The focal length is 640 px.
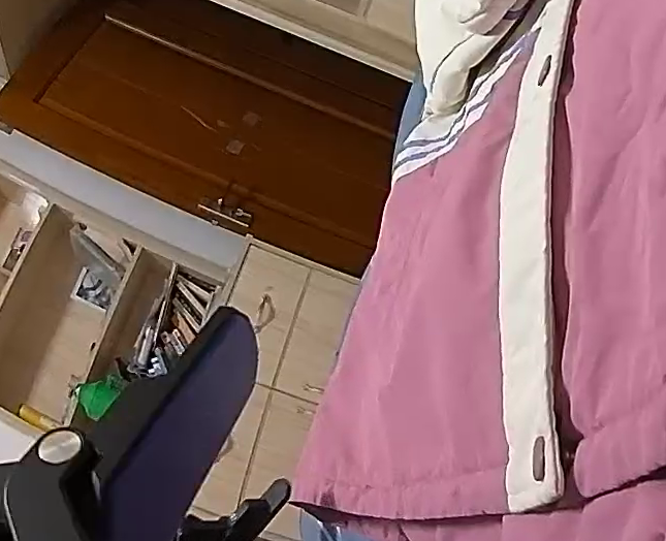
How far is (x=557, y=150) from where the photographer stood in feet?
0.75

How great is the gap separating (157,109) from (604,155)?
2.39 m

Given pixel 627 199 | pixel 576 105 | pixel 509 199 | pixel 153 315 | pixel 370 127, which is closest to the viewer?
pixel 627 199

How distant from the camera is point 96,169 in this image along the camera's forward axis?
2259 mm

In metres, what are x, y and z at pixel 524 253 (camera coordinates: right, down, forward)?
(0.072, -0.006, 0.233)

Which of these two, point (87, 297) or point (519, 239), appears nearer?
point (519, 239)

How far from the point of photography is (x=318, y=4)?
1.64m

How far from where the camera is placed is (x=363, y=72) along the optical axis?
2653mm

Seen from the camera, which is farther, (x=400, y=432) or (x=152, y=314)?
(x=152, y=314)

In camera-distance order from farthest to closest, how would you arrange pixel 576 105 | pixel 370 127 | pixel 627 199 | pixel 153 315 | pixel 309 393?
1. pixel 370 127
2. pixel 153 315
3. pixel 309 393
4. pixel 576 105
5. pixel 627 199

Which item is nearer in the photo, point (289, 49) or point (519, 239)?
point (519, 239)

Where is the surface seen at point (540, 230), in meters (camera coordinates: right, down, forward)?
(0.074, -0.014, 0.220)

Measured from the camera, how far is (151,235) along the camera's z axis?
2.25m

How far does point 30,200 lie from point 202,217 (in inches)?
29.15

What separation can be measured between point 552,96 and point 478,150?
100 mm

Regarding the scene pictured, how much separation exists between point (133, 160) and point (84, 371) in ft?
2.58

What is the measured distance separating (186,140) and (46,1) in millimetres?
899

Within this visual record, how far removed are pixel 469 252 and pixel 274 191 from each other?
2072mm

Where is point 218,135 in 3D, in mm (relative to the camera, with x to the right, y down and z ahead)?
(-449, -490, 2380)

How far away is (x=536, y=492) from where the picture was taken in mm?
183

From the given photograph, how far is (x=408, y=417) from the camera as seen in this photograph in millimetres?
317

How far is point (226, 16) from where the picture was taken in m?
2.62

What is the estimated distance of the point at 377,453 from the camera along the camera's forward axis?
34.8 centimetres
